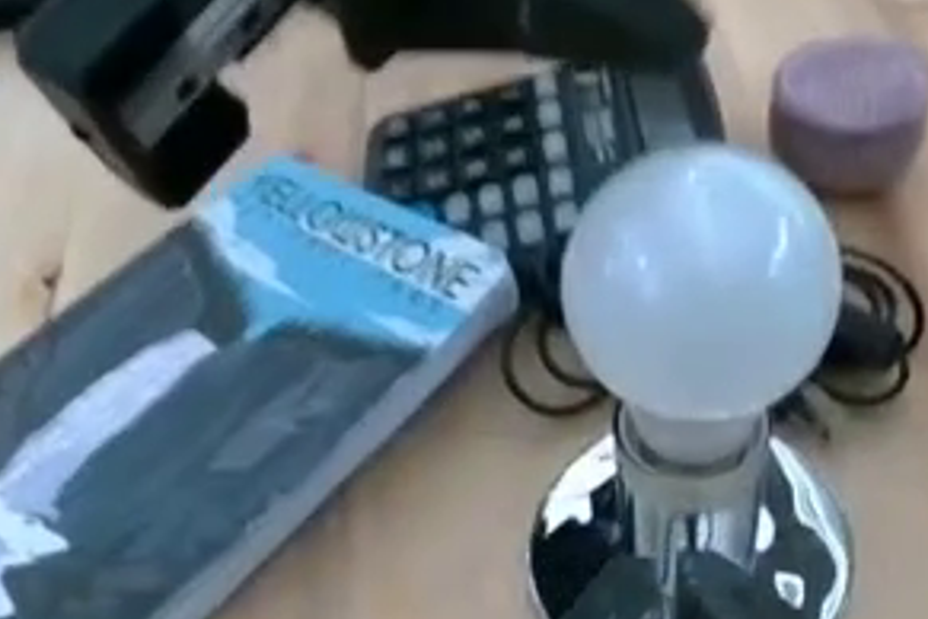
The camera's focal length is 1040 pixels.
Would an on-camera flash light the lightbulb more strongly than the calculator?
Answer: Yes.
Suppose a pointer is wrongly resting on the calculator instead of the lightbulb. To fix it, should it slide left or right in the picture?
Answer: Right.
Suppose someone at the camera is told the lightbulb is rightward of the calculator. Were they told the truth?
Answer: Yes.
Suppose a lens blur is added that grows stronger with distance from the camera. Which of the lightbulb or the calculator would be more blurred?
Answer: The calculator.
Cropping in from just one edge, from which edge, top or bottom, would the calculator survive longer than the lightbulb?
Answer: Bottom.
